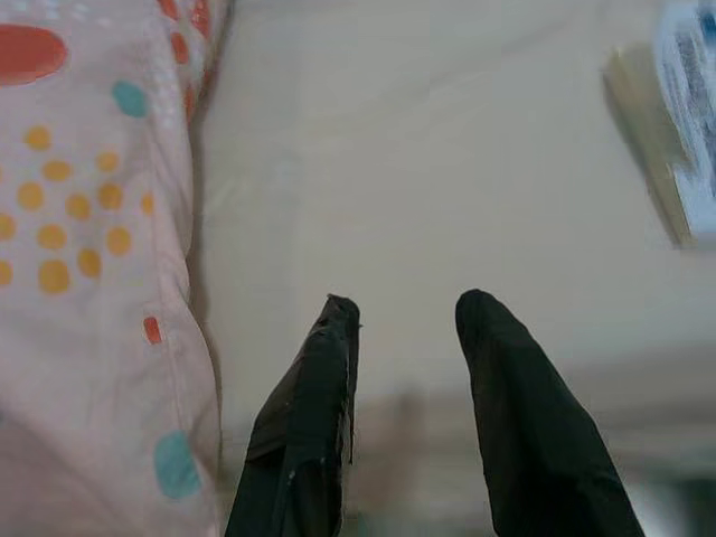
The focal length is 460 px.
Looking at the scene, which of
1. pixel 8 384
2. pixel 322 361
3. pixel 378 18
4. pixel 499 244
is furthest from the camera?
pixel 378 18

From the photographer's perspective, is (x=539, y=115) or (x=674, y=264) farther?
(x=539, y=115)

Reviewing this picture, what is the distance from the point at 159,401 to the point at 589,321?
0.225 meters

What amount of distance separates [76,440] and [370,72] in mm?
324

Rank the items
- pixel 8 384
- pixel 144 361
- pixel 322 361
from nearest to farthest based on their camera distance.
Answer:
1. pixel 322 361
2. pixel 8 384
3. pixel 144 361

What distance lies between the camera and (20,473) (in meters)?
0.243

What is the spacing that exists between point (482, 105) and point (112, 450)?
1.003ft

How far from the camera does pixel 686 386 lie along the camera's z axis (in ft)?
0.764

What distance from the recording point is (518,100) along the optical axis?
12.36 inches

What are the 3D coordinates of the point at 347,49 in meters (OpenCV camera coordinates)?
(-0.015, -0.195, 0.393)

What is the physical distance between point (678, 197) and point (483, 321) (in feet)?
0.739

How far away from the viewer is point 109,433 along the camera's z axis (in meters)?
0.208

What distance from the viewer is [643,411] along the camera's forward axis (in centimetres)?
24.4

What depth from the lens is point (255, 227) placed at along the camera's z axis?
1.066ft

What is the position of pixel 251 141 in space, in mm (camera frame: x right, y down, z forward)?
(-93, -107, 370)

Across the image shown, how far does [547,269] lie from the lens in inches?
10.01

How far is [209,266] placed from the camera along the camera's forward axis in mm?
318

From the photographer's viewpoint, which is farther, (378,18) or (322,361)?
(378,18)

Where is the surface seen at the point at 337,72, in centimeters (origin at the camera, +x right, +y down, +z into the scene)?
(-2.3, -17.0, 38.3)

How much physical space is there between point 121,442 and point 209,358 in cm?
6.5

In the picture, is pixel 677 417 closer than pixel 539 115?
Yes

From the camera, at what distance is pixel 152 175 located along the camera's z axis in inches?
10.92

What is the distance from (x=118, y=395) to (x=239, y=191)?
0.179 m
